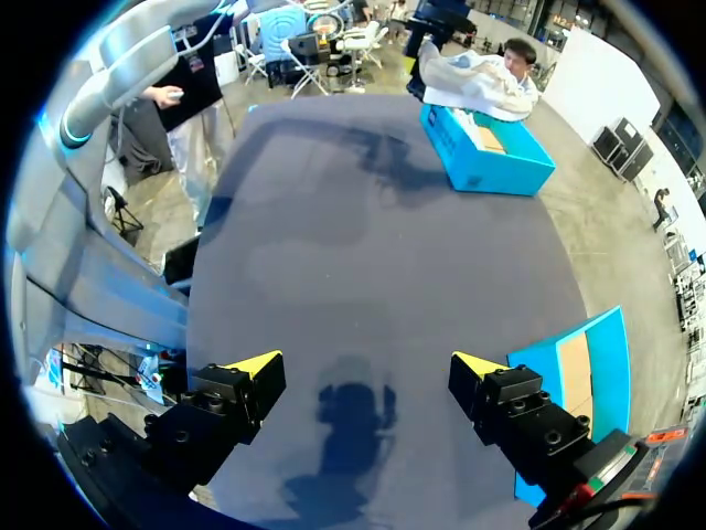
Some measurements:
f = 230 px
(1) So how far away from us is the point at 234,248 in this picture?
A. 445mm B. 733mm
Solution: A
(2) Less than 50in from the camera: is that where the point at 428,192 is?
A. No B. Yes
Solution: B
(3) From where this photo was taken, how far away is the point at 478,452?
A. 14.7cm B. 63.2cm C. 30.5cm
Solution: C
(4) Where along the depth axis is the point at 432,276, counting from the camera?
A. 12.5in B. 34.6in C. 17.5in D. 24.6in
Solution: C
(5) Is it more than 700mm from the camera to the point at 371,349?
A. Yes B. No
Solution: B
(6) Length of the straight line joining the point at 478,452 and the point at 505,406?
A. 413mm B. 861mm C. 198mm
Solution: A
